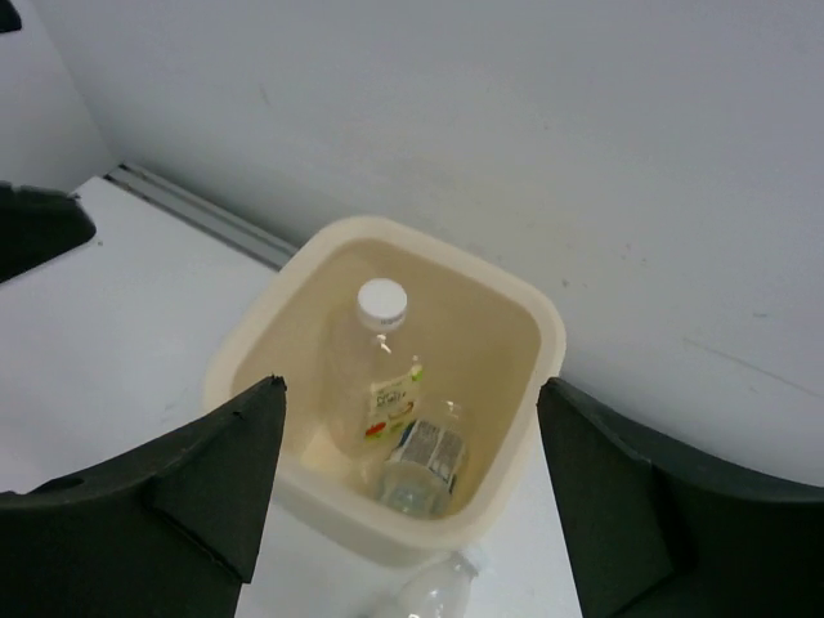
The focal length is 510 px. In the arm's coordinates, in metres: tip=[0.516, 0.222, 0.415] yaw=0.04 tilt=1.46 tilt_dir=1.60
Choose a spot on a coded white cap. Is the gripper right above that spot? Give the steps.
Coded white cap: at (381, 296)
Where the gripper would land: (389, 518)
Offset right in the picture ≈ -0.009 m
Offset up in the picture ≈ 0.170 m
Picture right, in the arm's axes = (cos(yaw), sin(yaw)) = (cos(0.04), sin(0.04)) = (0.999, 0.040)
Picture up, in the arm's axes = (-sin(yaw), cos(yaw)) = (-0.040, 0.999)
Move = offset right × picture right + offset up × picture up = -0.009 × (0.999, 0.040) + 0.170 × (-0.040, 0.999) = (-0.016, 0.169) m
Goal = tip + move = (0.516, 0.222) + (-0.016, 0.169) = (0.500, 0.391) m
Length of the move = √((-0.016)² + 0.169²) = 0.170 m
Lined up (within 0.02 m)? 0.170 ≥ 0.02, so no
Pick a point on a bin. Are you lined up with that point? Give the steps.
Bin: at (491, 334)
Where the gripper would land: (389, 518)
Offset right in the picture ≈ 0.079 m
Offset up in the picture ≈ 0.151 m
Picture right, in the arm's axes = (cos(yaw), sin(yaw)) = (cos(0.04), sin(0.04)) = (0.999, 0.040)
Picture up, in the arm's axes = (-sin(yaw), cos(yaw)) = (-0.040, 0.999)
Move = offset right × picture right + offset up × picture up = 0.079 × (0.999, 0.040) + 0.151 × (-0.040, 0.999) = (0.073, 0.154) m
Goal = tip + move = (0.516, 0.222) + (0.073, 0.154) = (0.589, 0.376) m
Length of the move = √(0.073² + 0.154²) = 0.170 m
Lined up (within 0.02 m)? 0.170 ≥ 0.02, so no
